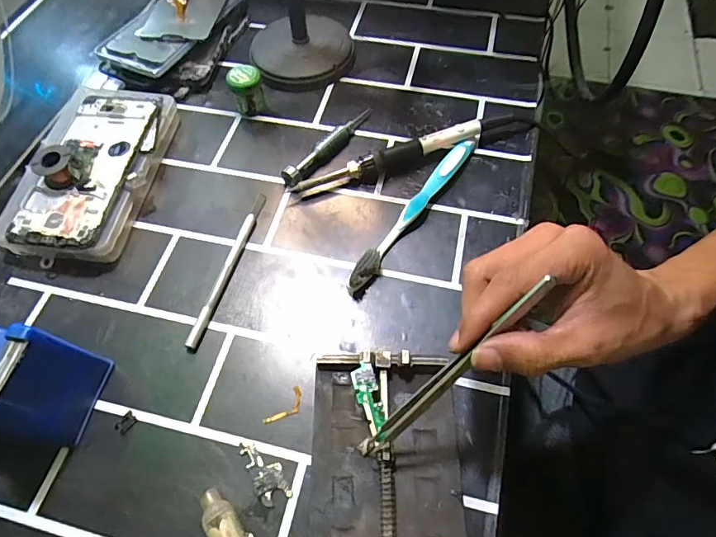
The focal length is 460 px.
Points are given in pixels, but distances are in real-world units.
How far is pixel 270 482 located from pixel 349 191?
0.23 m

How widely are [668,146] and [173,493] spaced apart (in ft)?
5.57

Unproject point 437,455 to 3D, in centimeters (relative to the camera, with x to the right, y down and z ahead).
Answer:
(4.8, 11.4, 28.5)

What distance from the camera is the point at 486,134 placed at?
41.9 cm

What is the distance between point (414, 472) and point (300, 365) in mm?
100

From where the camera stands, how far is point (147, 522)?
276mm

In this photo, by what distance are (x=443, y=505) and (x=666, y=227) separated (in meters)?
1.31

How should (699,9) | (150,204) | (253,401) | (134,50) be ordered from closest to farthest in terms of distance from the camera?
(253,401) < (150,204) < (134,50) < (699,9)

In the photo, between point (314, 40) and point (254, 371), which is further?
point (314, 40)

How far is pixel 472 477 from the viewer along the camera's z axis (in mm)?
284

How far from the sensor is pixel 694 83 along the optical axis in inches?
62.68

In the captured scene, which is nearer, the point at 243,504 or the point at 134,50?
the point at 243,504

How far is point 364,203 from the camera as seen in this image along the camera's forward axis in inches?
15.38

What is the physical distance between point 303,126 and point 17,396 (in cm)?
30.9

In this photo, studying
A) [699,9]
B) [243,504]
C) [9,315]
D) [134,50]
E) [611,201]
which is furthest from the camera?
[699,9]

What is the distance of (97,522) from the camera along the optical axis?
277mm

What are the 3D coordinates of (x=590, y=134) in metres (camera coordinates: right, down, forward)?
(0.753, -0.435, 1.501)

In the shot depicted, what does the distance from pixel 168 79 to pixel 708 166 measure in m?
1.58

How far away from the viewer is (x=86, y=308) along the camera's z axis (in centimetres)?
34.9

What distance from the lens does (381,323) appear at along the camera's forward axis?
334mm

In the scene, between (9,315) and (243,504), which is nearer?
(243,504)

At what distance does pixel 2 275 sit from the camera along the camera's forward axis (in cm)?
36.6

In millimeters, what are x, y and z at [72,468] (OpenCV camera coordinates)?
(-179, 125, 292)
